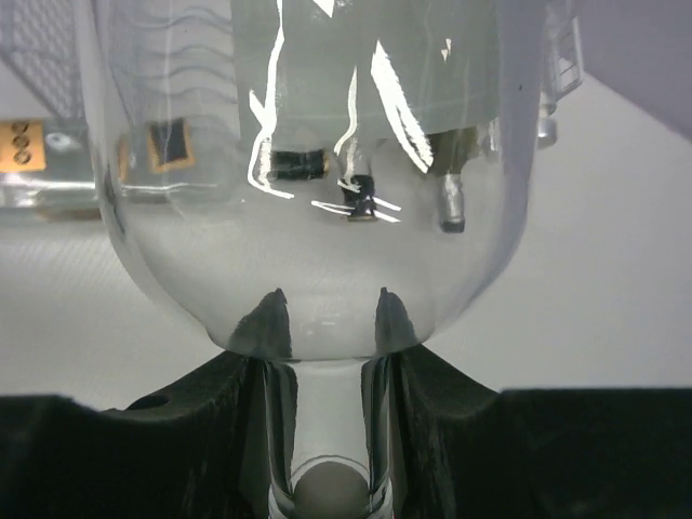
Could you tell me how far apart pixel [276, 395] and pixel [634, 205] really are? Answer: 53.7 cm
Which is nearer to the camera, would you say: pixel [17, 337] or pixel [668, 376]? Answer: pixel [17, 337]
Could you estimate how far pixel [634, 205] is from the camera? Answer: 50.3 cm
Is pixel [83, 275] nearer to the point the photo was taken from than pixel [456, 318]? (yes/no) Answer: yes
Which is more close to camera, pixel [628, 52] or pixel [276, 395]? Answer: pixel [276, 395]
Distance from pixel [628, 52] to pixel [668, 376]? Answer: 37.5 cm
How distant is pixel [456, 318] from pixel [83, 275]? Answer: 33.3 cm
